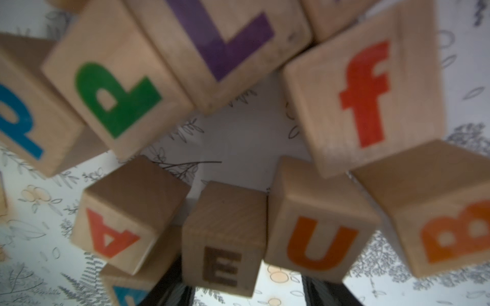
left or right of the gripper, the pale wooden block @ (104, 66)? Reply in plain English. The side of the gripper that the pale wooden block @ (104, 66) is on is the left.
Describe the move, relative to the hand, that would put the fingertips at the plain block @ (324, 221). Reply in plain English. Relative to the gripper's fingertips, the plain block @ (324, 221) is positioned 2.3 cm to the right, 4.7 cm up and 2.4 cm back.
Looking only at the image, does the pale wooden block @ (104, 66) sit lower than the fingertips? No.
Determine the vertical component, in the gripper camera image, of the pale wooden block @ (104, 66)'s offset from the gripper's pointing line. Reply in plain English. Measured in the wrist cam image, the pale wooden block @ (104, 66)'s vertical distance from the end effector's aim line is 8.7 cm up.
